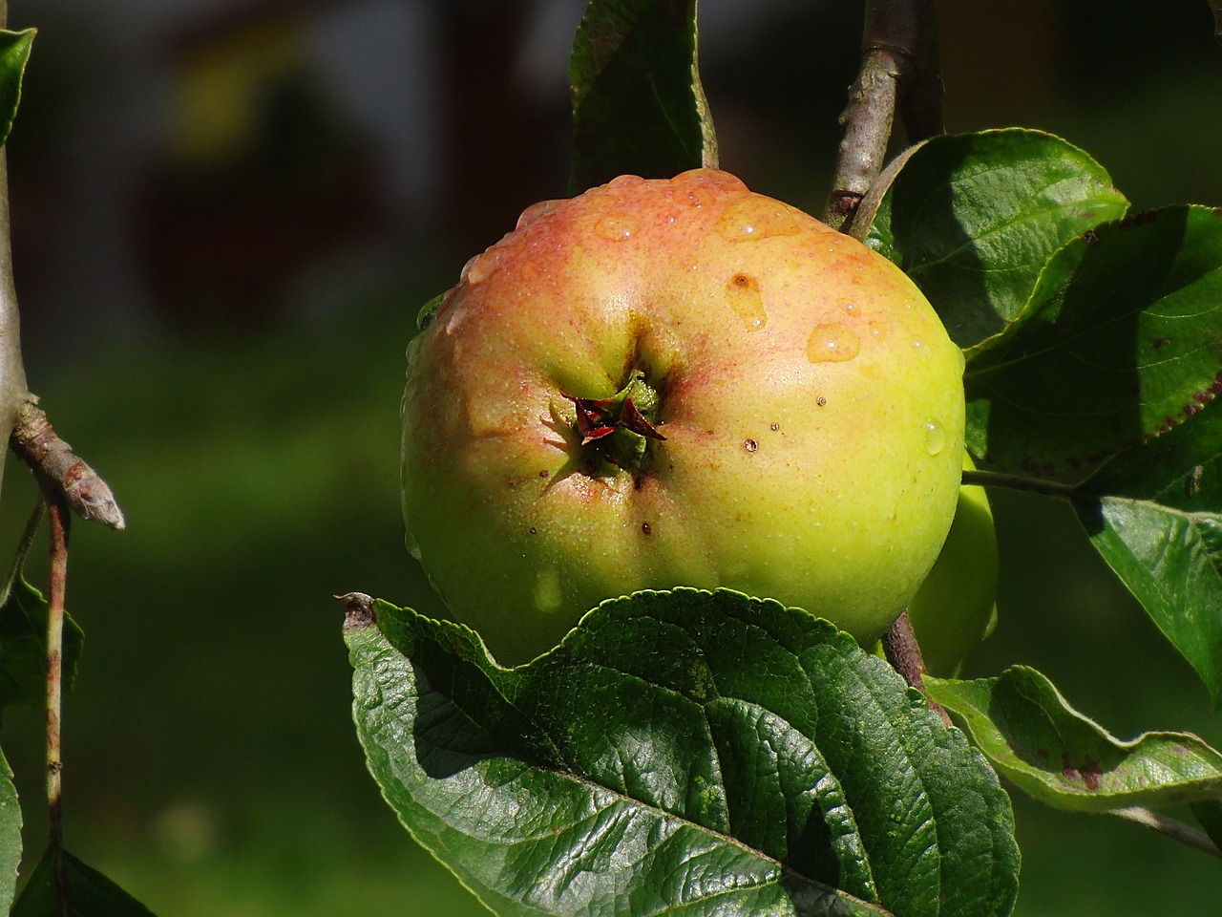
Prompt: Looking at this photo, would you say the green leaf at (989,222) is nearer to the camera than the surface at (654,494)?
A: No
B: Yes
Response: A

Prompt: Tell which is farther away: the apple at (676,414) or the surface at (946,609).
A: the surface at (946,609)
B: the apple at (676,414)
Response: A

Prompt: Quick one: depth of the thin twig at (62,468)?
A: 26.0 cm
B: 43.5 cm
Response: A

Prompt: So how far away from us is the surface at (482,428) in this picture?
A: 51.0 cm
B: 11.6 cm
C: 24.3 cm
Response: C

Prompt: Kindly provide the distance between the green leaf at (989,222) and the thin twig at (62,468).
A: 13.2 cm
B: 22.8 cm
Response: A

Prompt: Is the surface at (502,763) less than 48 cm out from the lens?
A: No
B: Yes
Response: B

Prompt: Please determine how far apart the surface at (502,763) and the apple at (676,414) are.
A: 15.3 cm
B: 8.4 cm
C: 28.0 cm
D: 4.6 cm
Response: D

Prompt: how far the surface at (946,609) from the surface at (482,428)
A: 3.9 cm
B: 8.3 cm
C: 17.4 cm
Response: B

